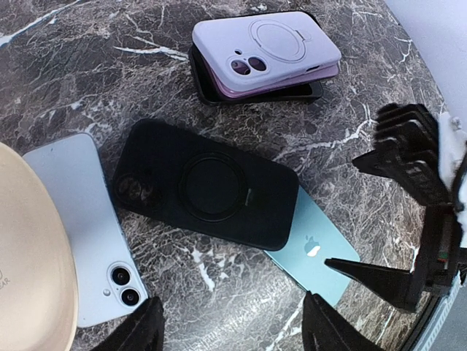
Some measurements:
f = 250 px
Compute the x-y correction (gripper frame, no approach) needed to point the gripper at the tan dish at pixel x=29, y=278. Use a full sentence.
To line the gripper up with the tan dish at pixel x=29, y=278 in its own frame, it should move 15.5 centimetres left and 4.1 centimetres down.

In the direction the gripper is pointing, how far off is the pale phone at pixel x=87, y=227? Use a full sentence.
The pale phone at pixel x=87, y=227 lies ahead of the gripper tips, along the gripper axis, by 7.3 centimetres.

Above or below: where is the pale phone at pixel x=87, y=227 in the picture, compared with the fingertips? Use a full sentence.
In the picture, the pale phone at pixel x=87, y=227 is above the fingertips.

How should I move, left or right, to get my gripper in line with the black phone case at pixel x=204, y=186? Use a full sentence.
The black phone case at pixel x=204, y=186 lies to the gripper's left.

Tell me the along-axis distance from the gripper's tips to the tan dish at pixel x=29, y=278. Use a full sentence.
To be level with the tan dish at pixel x=29, y=278, the gripper must still advance 3.3 centimetres.

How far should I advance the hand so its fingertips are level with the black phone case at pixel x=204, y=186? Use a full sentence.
The gripper's remaining advance to be level with the black phone case at pixel x=204, y=186 is 11.7 centimetres.

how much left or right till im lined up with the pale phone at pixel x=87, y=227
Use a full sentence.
To be in line with the pale phone at pixel x=87, y=227, the fingertips should slide 10.7 centimetres left.

